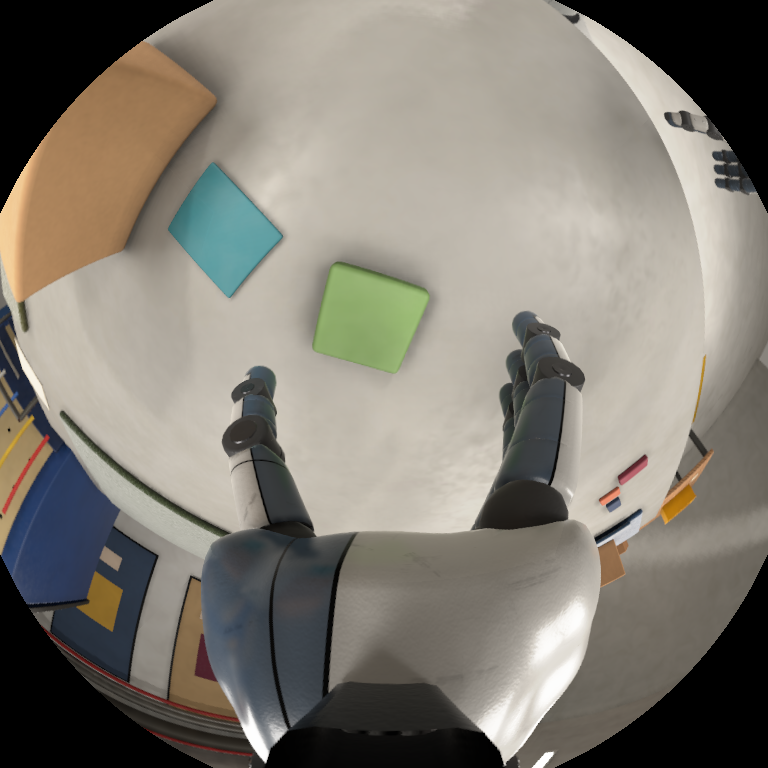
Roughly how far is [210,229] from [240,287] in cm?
7.1

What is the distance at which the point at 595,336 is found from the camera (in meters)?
0.24

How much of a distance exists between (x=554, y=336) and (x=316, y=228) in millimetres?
201

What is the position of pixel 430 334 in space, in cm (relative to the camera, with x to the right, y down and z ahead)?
(4.7, -5.0, 24.8)

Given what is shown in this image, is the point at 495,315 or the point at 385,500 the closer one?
the point at 495,315

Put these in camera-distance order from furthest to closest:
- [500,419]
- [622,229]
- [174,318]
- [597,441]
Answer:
[597,441] → [500,419] → [174,318] → [622,229]

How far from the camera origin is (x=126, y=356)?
0.853 ft

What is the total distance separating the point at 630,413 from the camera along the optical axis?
0.32m

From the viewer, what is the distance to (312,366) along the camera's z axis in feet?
0.90

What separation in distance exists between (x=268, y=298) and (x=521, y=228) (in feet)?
0.83

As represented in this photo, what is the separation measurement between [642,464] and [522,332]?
76.4 cm

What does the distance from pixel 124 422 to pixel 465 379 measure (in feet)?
2.33

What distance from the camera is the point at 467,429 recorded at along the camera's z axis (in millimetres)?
329

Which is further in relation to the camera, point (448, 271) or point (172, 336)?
point (172, 336)

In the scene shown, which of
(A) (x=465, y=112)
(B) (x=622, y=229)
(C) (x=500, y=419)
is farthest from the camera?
(C) (x=500, y=419)

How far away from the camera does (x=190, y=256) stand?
18.7cm

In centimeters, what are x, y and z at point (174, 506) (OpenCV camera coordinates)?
(-72.6, 42.5, 59.1)

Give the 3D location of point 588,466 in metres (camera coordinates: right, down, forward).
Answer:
(0.453, 0.183, 0.412)

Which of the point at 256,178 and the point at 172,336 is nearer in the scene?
the point at 256,178

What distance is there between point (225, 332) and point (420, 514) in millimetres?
490

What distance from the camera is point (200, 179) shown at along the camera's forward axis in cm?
13.9

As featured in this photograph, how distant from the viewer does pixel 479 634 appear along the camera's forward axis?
1.8cm

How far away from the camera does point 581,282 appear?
0.20 metres
